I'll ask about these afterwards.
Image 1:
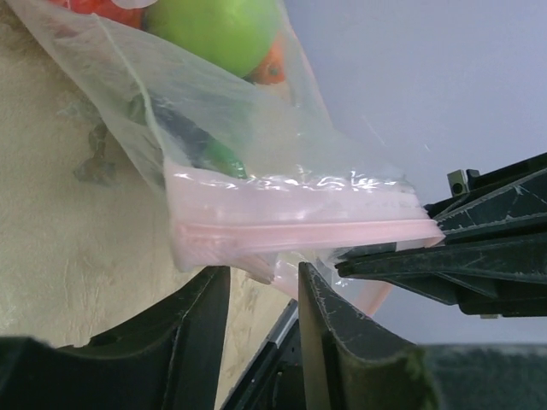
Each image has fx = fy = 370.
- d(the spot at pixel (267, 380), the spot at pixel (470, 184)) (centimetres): 31.7
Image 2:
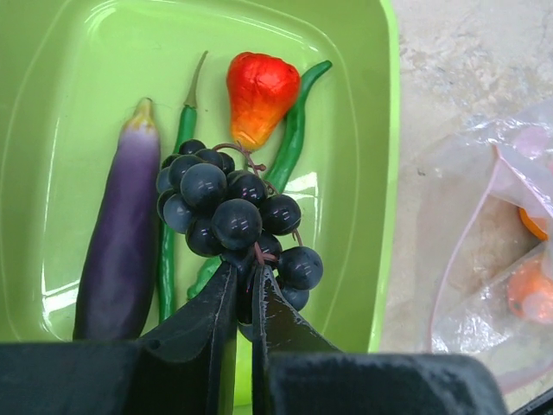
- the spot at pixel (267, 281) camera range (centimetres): 11.8
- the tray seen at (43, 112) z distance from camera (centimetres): 27.9
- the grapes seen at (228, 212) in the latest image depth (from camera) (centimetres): 13.0
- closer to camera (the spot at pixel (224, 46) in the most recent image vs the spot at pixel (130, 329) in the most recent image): spot at pixel (130, 329) in the most recent image
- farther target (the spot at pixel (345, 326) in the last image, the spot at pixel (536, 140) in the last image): spot at pixel (536, 140) in the last image
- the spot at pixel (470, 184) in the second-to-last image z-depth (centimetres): 19.5
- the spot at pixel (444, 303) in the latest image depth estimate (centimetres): 36.8
